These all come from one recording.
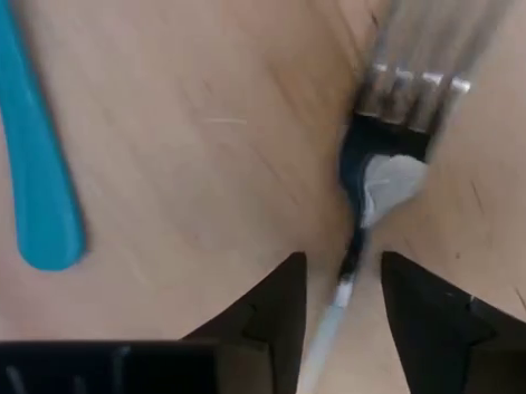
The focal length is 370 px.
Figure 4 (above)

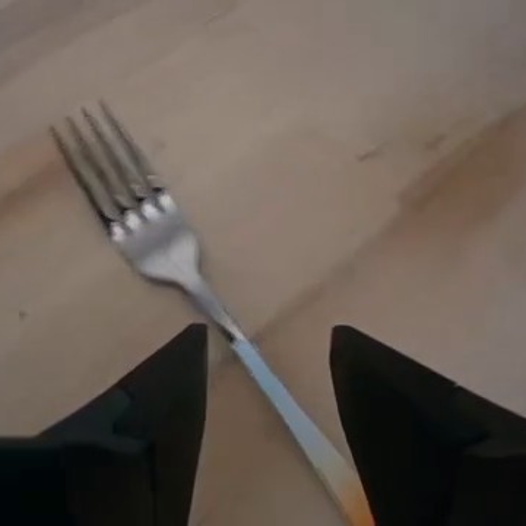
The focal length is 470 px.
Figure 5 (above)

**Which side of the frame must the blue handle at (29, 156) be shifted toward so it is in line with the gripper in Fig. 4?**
Right.

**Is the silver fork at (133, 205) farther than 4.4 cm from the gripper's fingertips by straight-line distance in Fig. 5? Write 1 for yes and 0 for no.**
1

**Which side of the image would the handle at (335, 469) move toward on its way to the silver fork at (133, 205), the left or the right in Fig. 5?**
Left.

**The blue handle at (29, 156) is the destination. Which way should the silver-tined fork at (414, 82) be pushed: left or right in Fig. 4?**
Left.

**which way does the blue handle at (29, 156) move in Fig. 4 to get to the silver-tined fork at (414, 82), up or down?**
Up.

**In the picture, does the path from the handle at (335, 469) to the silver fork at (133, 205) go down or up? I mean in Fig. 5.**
Up.

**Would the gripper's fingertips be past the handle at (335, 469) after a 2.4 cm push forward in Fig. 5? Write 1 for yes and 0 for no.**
1

